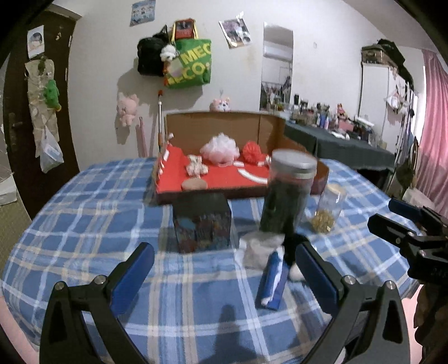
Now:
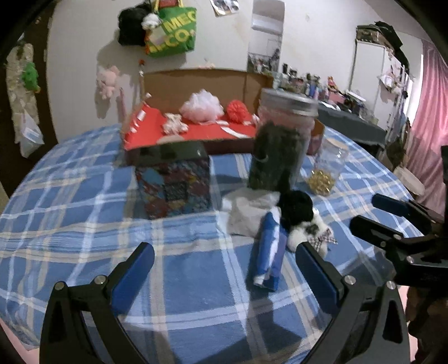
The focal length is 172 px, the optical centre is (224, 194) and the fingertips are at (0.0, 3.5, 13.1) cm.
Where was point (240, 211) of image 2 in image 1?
[253, 250]
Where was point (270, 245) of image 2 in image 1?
[275, 276]
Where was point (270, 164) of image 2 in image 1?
[277, 213]
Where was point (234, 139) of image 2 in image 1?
[249, 186]
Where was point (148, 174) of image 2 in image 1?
[184, 221]
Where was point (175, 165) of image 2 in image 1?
[205, 217]
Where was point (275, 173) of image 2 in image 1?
[282, 218]
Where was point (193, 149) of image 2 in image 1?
[218, 202]
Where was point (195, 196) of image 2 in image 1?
[218, 237]
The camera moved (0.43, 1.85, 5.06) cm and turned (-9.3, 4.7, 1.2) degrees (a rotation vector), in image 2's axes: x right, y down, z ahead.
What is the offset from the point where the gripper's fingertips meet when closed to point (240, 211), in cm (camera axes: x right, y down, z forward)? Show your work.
Same point in image 1: (253, 250)
Lens distortion: small
With the camera's turn undone = (253, 250) rotated by (9.3, -4.7, -1.2) degrees = (239, 220)
Shift in y = 220 - 211 = 9 px, too small to triangulate
Estimated depth ≈ 17.0 cm
Right of the camera = (x - centre x) · depth / focal length = (240 - 224) · 17.0 / 172 = 1.6 cm
Down from the camera = (y - centre y) · depth / focal length = (211 - 194) · 17.0 / 172 = 1.7 cm
From the fingertips = (right, down, depth) - fingertips = (1.6, 1.7, 17.0) - (0.0, 3.5, 13.1) = (1.6, -1.8, 3.9) cm
Would the fingertips close on that exact spot? no
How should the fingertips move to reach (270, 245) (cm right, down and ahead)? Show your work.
Same point in image 1: (275, 276)
Lens distortion: too large to triangulate
Estimated depth ≈ 13.8 cm
Right of the camera ≈ 3.9 cm
Down from the camera ≈ 4.3 cm
From the fingertips = (right, down, depth) - fingertips = (3.9, 4.3, 13.8) - (0.0, 3.5, 13.1) = (3.9, 0.8, 0.7) cm
Would the fingertips close on that exact spot? maybe
